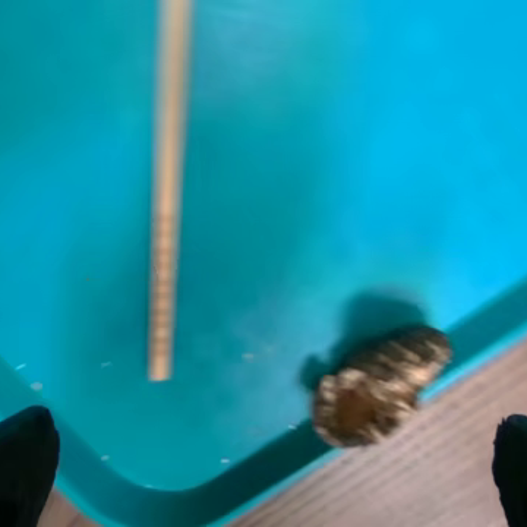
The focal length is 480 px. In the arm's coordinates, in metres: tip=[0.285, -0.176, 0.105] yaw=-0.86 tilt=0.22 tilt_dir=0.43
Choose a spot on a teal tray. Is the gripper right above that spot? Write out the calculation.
Teal tray: at (444, 154)
Spot straight below the gripper: (260, 280)
Offset right in the image ≈ 0.074 m
Offset up in the image ≈ 0.054 m
Image right, in the arm's axes = (cos(yaw), sin(yaw)) = (cos(-0.86), sin(-0.86)) = (0.652, -0.758)
Image up, in the arm's axes = (-sin(yaw), cos(yaw)) = (0.758, 0.652)
Move = offset right * image right + offset up * image up = 0.074 * (0.652, -0.758) + 0.054 * (0.758, 0.652) = (0.089, -0.021) m
New position = tip + move = (0.285, -0.176) + (0.089, -0.021) = (0.374, -0.197) m
Length of the move = sqrt(0.089^2 + (-0.021)^2) = 0.091 m
Lined up (within 0.02 m)? 0.091 >= 0.02, so no
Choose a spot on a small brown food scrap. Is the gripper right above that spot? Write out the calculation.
Small brown food scrap: at (366, 395)
Spot straight below the gripper: (260, 280)
Offset right in the image ≈ 0.044 m
Offset up in the image ≈ -0.046 m
Image right, in the arm's axes = (cos(yaw), sin(yaw)) = (cos(-0.86), sin(-0.86)) = (0.652, -0.758)
Image up, in the arm's axes = (-sin(yaw), cos(yaw)) = (0.758, 0.652)
Move = offset right * image right + offset up * image up = 0.044 * (0.652, -0.758) + (-0.046) * (0.758, 0.652) = (-0.006, -0.063) m
New position = tip + move = (0.285, -0.176) + (-0.006, -0.063) = (0.279, -0.239) m
Length of the move = sqrt((-0.006)^2 + (-0.063)^2) = 0.063 m
Lined up (within 0.02 m)? 0.063 >= 0.02, so no
